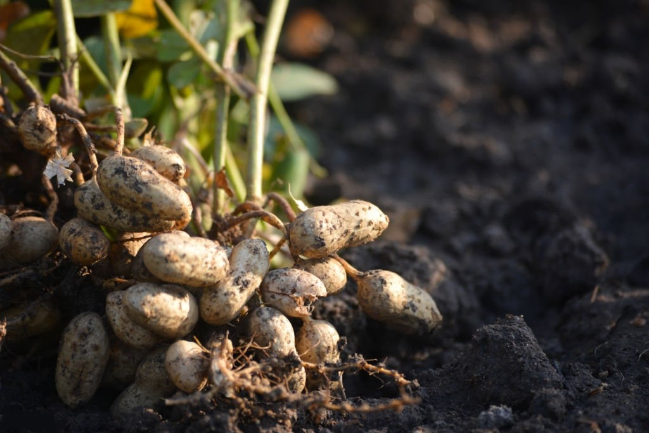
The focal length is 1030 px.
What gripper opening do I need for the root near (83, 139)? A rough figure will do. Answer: Side to side, the width of the root near (83, 139) is about 3 mm.
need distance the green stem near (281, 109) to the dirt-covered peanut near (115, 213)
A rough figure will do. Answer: The green stem near (281, 109) and the dirt-covered peanut near (115, 213) are 161 mm apart.
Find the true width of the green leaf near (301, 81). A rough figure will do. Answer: The real width of the green leaf near (301, 81) is roughly 18 mm.
